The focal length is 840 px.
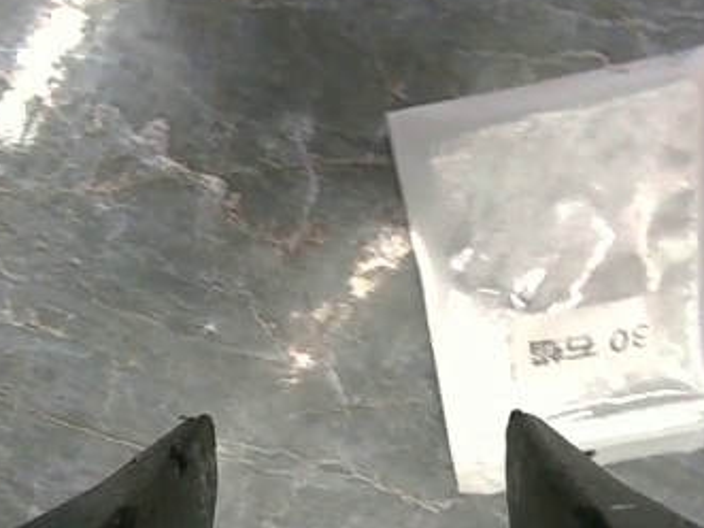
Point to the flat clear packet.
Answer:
[571, 260]

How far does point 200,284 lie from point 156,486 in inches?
2.52

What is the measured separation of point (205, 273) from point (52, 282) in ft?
0.097

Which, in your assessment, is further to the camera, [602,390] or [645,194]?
[602,390]

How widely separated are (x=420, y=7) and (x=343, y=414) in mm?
88

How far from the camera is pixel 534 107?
15.0 centimetres

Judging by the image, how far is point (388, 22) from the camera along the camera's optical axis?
141 millimetres

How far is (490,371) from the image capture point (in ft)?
0.586

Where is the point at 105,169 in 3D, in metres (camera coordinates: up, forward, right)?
(0.017, 0.152, -0.044)

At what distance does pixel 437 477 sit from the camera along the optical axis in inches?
7.64

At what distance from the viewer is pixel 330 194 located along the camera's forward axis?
0.513ft

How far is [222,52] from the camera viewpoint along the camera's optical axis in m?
0.142

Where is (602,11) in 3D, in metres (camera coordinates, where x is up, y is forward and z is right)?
(0.042, 0.142, 0.042)

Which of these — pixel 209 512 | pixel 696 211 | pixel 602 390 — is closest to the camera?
pixel 209 512

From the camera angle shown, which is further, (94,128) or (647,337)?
(647,337)

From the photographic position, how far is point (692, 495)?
201mm

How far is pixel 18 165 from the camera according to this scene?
0.494 feet
